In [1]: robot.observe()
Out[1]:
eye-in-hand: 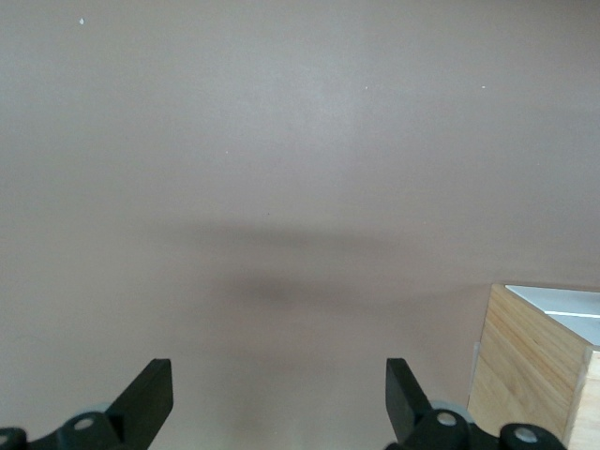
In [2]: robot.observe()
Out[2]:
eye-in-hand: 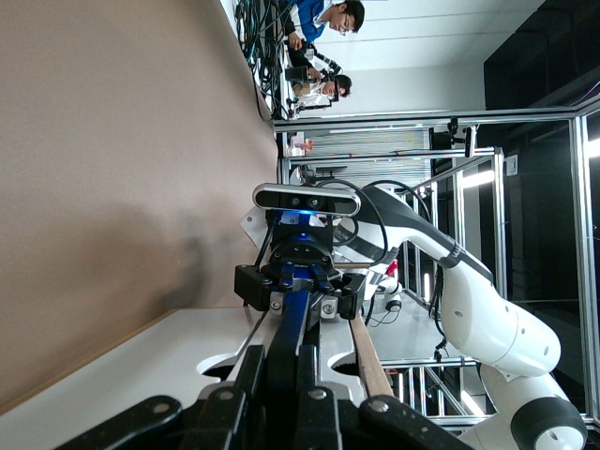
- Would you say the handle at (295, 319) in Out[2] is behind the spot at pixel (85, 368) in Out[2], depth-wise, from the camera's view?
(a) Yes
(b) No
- b
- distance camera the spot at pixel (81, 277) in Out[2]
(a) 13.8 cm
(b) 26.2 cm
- b
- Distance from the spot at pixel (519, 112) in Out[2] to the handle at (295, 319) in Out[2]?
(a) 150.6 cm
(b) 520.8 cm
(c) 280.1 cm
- a
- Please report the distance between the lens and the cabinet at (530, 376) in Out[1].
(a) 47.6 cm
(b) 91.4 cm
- a
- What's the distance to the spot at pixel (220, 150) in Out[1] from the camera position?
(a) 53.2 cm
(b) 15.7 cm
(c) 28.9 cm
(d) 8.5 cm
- a
